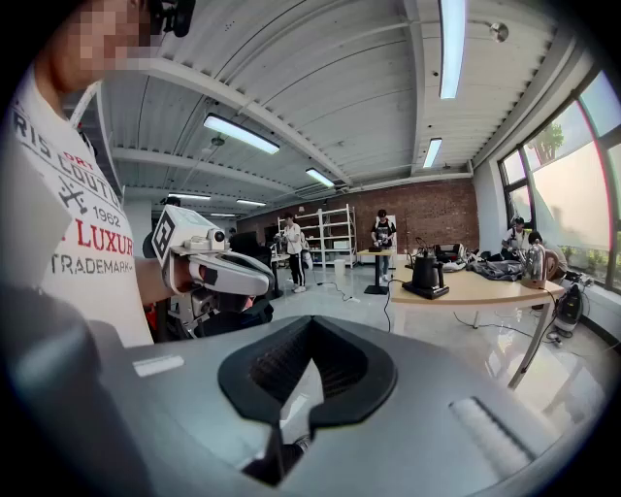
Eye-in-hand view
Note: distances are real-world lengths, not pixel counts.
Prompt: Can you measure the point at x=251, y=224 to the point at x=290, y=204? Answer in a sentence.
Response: I'd say 1.85 m.

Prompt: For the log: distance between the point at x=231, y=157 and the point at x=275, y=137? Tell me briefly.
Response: Close to 1.12 m.

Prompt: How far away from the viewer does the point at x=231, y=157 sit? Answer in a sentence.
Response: The camera is 2.54 m from the point at x=231, y=157.

